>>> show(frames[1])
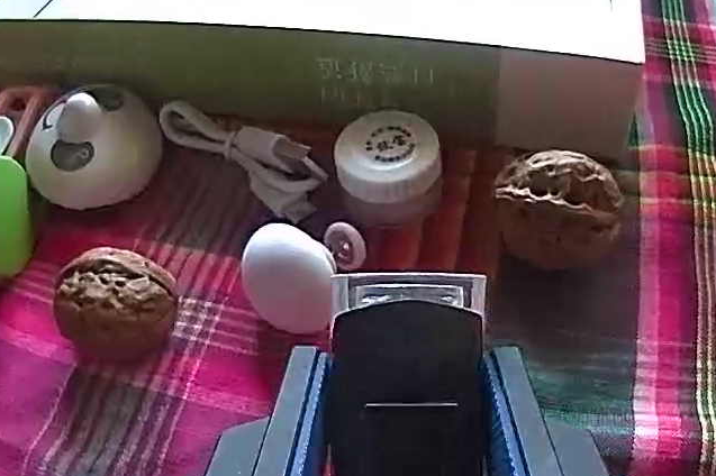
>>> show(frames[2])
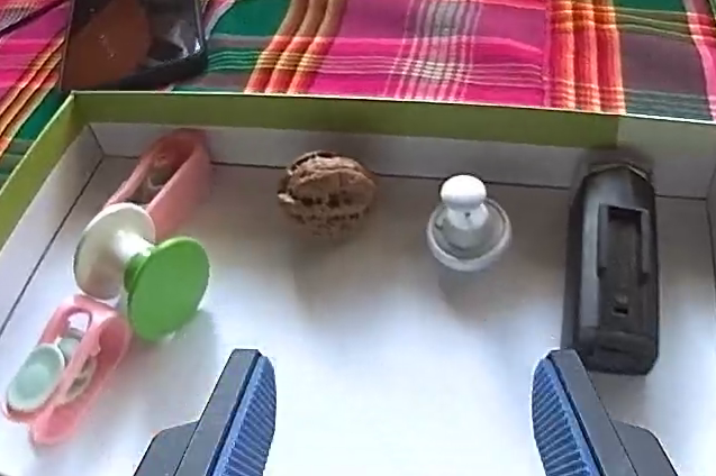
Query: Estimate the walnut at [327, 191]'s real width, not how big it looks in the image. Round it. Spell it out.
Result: One inch.
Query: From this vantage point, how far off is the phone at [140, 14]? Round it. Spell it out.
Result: Thirteen inches.
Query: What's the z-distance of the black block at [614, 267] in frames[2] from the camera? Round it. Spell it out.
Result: Seven inches.
